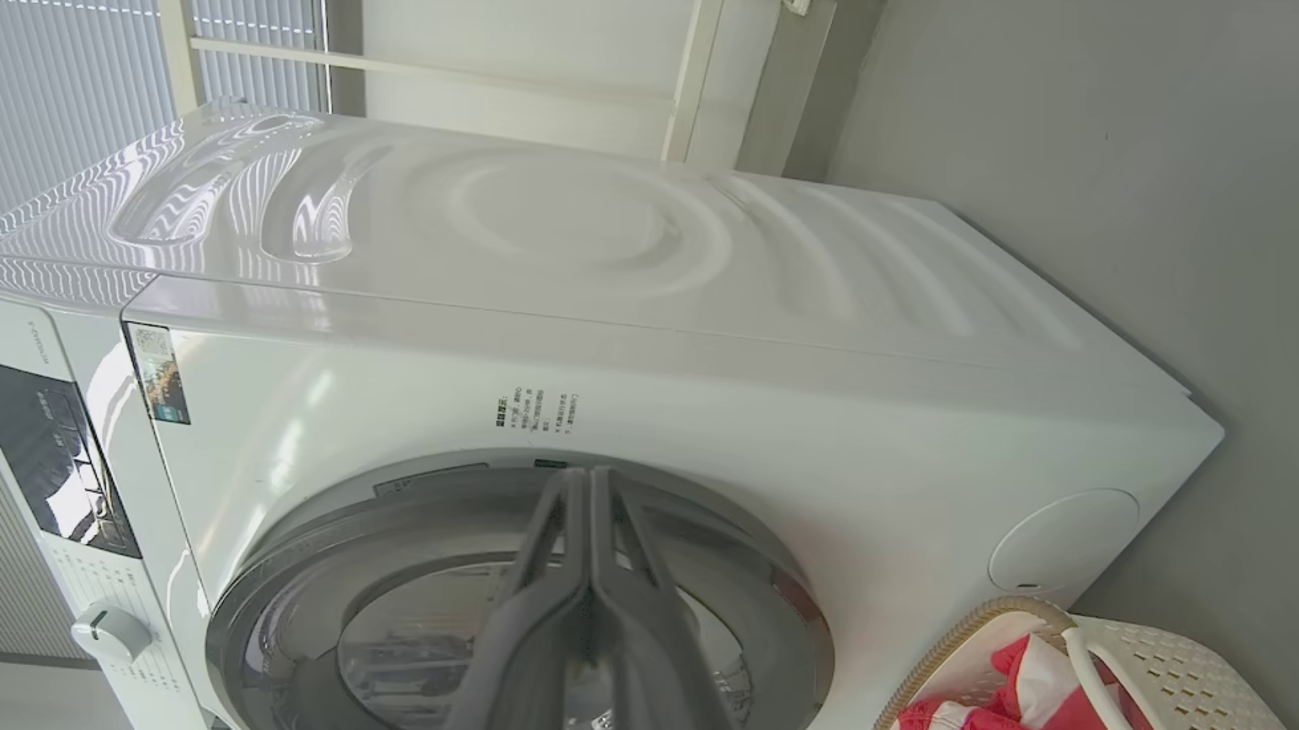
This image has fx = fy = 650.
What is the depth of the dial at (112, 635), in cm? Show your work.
True span ≈ 5.5 cm
Edges: (83, 612), (138, 655)
Span in the image = √((138 − 83)² + (655 − 612)²) = 70 px
Depth = focal length × true span / span in the image = 650 × 5.5 / 70 = 51.1 cm
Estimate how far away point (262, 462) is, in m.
0.429
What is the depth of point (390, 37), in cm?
121.1
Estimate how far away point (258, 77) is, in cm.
124.1
